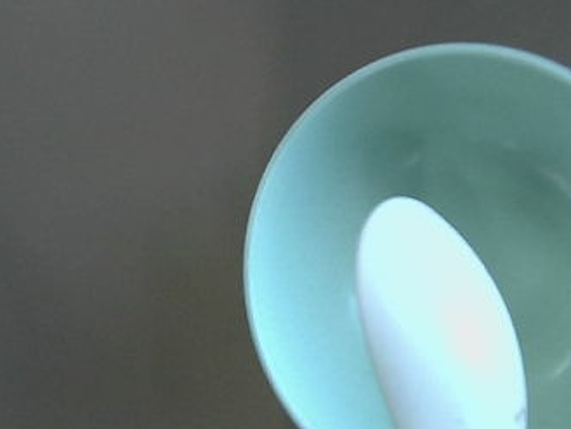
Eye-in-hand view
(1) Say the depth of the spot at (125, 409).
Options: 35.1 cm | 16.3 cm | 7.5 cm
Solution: 35.1 cm
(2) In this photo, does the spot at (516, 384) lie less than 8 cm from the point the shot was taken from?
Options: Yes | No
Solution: No
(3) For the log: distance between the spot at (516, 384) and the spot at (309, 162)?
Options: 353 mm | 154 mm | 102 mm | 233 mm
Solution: 102 mm
